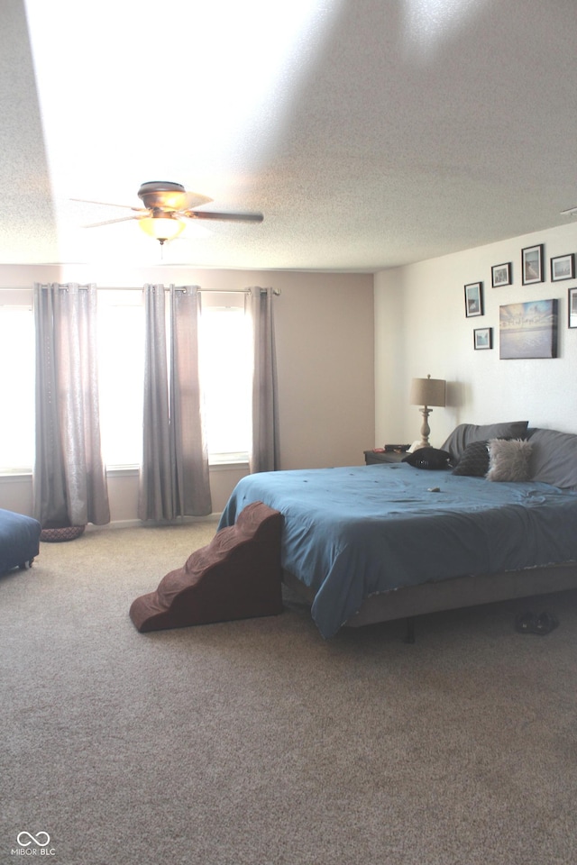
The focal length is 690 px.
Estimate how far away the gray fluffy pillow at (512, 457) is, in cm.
473.8
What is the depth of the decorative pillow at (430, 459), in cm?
537.1
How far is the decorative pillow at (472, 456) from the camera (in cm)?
500.0
